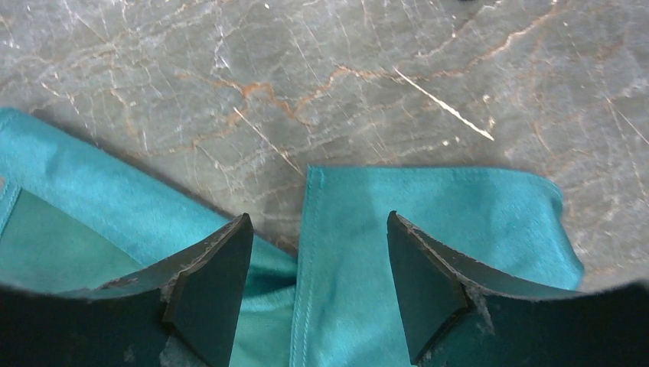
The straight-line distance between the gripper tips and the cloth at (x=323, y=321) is 6.5 centimeters.
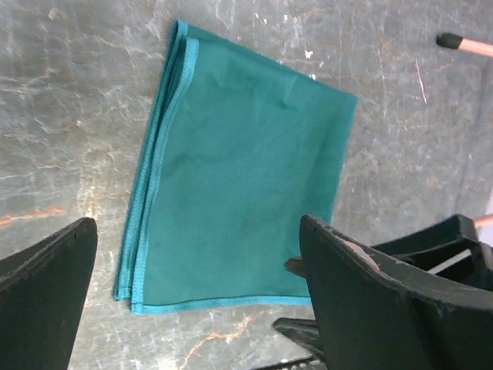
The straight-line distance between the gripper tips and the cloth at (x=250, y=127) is 20.5 centimeters.
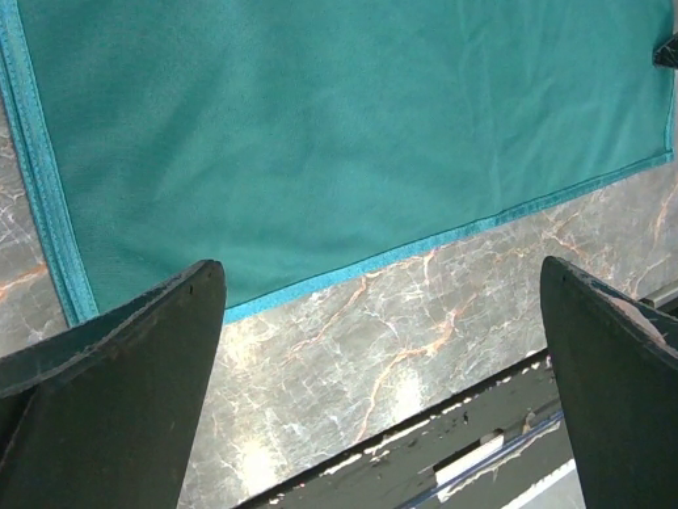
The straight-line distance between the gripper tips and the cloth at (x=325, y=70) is 17.8 centimeters.
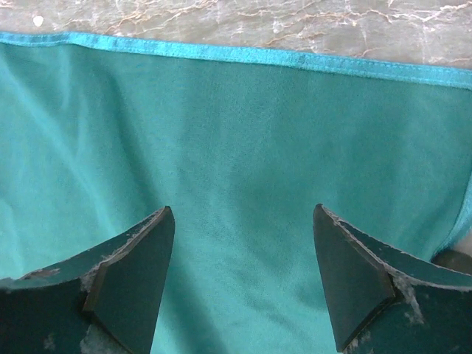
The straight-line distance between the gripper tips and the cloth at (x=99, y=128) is 12.5 centimeters.
